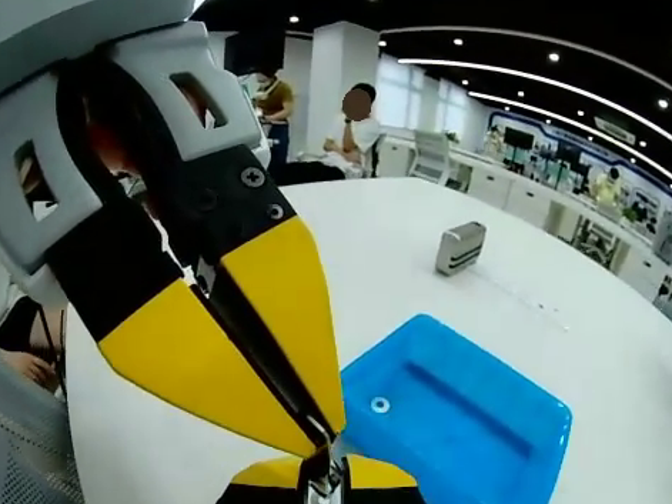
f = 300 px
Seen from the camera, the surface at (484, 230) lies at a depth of 0.466 meters.
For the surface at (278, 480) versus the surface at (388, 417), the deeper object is the surface at (388, 417).
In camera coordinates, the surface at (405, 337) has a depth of 0.243 meters.
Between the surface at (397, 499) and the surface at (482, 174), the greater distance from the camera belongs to the surface at (482, 174).
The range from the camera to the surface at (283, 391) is 0.062 meters.
